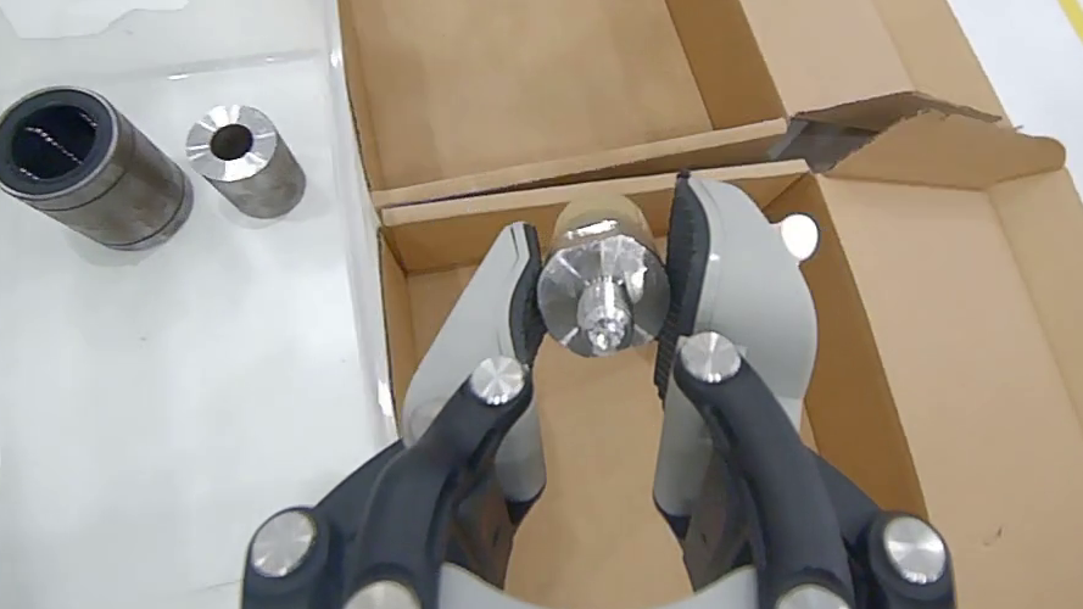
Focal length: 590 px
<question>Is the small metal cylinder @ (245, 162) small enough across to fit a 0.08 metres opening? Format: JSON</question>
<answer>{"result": true}</answer>
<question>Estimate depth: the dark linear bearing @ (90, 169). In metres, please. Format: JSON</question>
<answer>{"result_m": 0.223}</answer>
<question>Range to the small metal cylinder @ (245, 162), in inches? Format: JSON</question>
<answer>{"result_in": 10.1}</answer>
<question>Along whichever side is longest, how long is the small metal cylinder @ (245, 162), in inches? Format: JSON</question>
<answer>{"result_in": 2.3}</answer>
